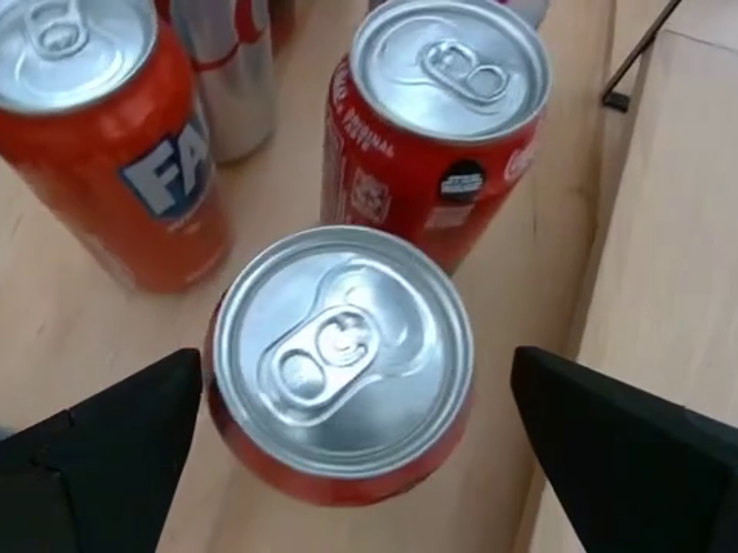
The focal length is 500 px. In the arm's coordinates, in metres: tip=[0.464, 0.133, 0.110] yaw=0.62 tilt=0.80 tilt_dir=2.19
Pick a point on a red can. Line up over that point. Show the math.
Red can: at (339, 357)
Where the gripper would land: (364, 364)
Gap right in the image ≈ -0.006 m
Gap up in the image ≈ -0.001 m
Image right, in the arm's axes = (cos(yaw), sin(yaw)) = (cos(0.62), sin(0.62)) = (0.814, 0.581)
Image up, in the arm's axes = (-sin(yaw), cos(yaw)) = (-0.581, 0.814)
Move = gap right * image right + gap up * image up = -0.006 * (0.814, 0.581) + (-0.001) * (-0.581, 0.814) = (-0.004, -0.004) m
Target = tip + move = (0.464, 0.133) + (-0.004, -0.004) = (0.460, 0.129) m
Distance to move = sqrt((-0.004)^2 + (-0.004)^2) = 0.006 m
Already lined up (within 0.02 m)? 0.006 < 0.02, so yes
